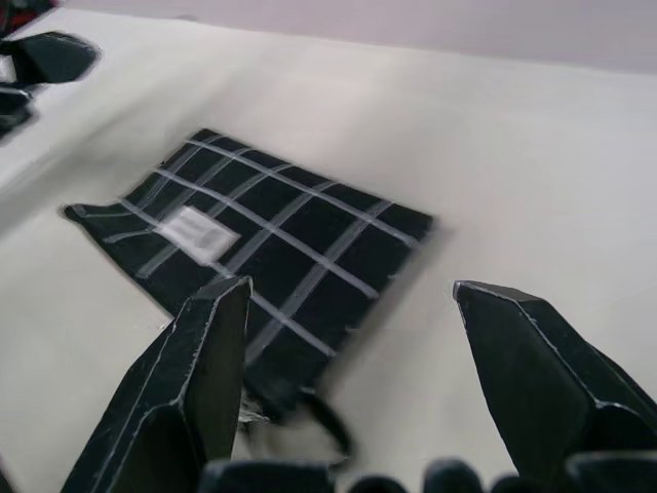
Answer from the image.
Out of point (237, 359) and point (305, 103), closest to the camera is point (237, 359).
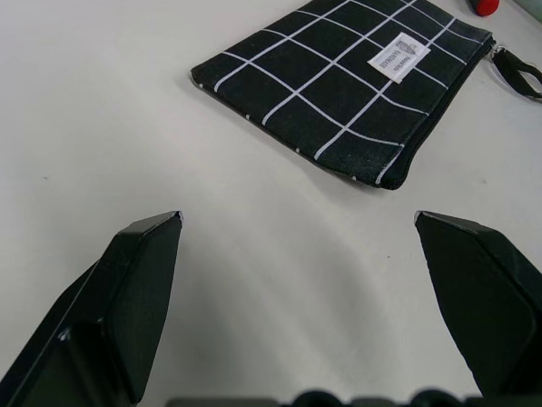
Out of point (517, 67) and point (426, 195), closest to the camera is point (426, 195).
